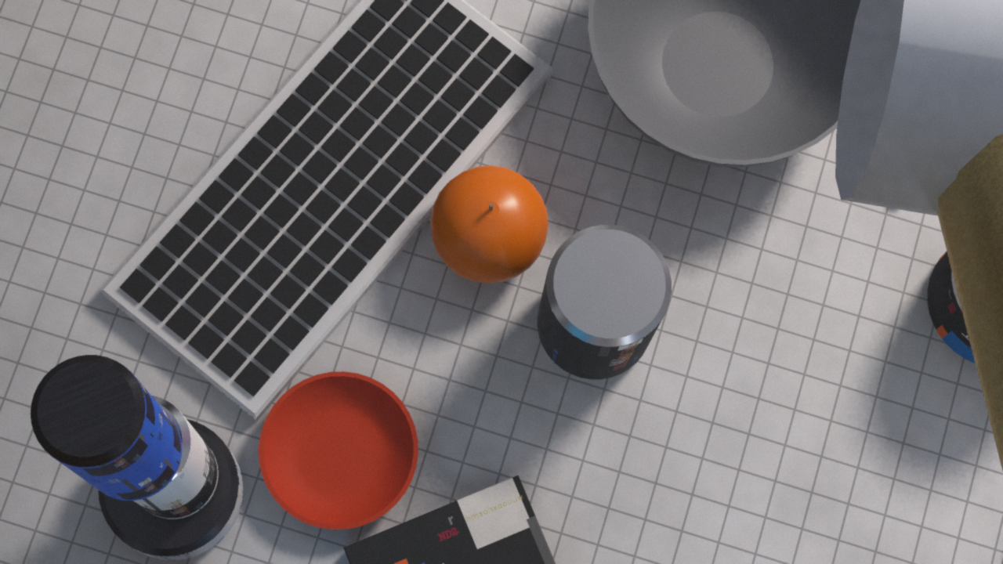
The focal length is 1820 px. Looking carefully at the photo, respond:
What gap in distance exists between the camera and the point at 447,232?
1.123 metres

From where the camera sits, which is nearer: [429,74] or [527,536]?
[527,536]

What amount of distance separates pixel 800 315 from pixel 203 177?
0.396 meters

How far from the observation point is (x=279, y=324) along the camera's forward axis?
1.150 meters

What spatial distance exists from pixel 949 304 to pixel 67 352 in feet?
1.824

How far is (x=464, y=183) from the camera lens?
112.7 cm

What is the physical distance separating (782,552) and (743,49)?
33.4 cm

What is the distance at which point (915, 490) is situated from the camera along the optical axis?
45.34 inches

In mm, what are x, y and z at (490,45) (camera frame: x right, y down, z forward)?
(-7, -156, 1196)

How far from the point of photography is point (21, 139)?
118.8 centimetres

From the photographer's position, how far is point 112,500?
1.098 meters

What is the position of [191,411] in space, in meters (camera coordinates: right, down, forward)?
(-0.196, 0.082, 1.148)

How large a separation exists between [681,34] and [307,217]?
27.9 centimetres

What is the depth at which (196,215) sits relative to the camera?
1.162m

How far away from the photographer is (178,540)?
109.4 cm
